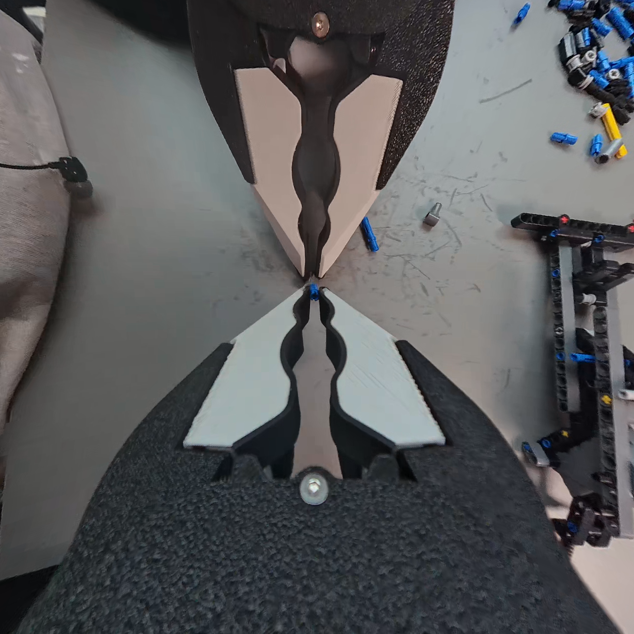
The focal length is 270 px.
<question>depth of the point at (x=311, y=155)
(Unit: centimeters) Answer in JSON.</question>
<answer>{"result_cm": 18.1}</answer>
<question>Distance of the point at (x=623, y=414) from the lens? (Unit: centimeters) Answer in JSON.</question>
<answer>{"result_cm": 14.0}</answer>
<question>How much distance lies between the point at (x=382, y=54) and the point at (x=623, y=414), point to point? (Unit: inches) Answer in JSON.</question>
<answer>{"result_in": 8.1}</answer>
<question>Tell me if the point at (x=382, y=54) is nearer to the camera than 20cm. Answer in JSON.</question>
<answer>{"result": true}</answer>
